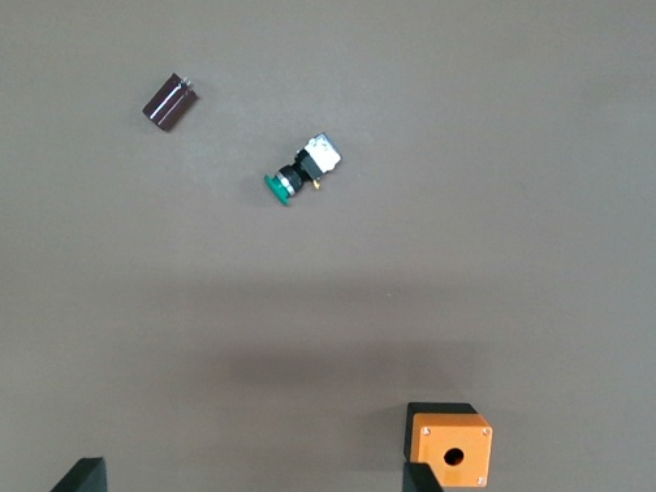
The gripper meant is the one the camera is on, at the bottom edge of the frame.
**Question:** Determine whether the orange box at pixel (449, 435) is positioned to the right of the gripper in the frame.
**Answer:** Yep

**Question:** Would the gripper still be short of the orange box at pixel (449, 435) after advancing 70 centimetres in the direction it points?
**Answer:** Nope

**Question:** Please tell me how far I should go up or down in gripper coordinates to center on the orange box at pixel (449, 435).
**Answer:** Down: 14.0 centimetres

